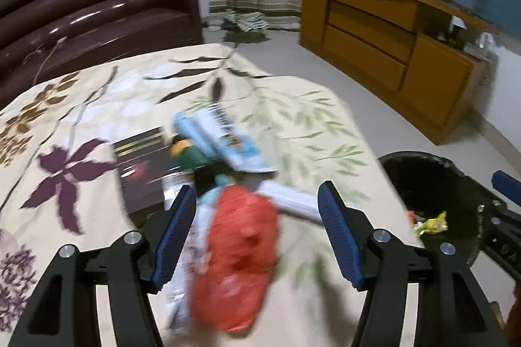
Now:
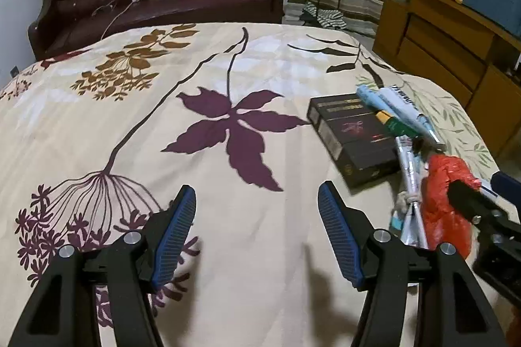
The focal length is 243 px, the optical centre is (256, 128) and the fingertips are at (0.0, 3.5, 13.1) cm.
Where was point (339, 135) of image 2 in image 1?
[121, 180]
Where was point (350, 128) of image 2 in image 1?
[132, 171]
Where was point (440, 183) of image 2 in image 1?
[214, 226]
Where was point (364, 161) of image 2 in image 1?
[132, 206]
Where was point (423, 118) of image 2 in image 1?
[226, 140]
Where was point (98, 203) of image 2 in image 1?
out of view
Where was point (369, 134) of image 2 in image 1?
[151, 174]
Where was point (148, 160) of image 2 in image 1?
[13, 215]
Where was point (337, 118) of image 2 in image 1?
[126, 161]
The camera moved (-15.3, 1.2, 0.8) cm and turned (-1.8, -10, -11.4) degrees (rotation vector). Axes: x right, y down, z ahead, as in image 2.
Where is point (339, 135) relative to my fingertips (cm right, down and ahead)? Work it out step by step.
Same point in image 1: (121, 180)
Lens distortion: too large to triangulate
Depth by eye ≈ 18.5 cm
Right of the camera ≈ 6.6 cm
Down from the camera ≈ 0.5 cm
From the fingertips = (right, down, depth) − fingertips = (6.6, 0.5, 18.5) − (0.0, 3.5, 13.1) = (6.6, -3.0, 5.4) cm
Between the fingers? no
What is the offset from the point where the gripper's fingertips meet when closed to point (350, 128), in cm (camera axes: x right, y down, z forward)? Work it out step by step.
Same point in image 1: (132, 171)
Lens distortion: too large to triangulate
Depth by eye ≈ 19.1 cm
Right of the camera ≈ 7.8 cm
Down from the camera ≈ 0.0 cm
From the fingertips = (right, down, depth) − fingertips = (7.8, 0.0, 19.1) − (0.0, 3.5, 13.1) = (7.8, -3.5, 6.0) cm
Between the fingers? no
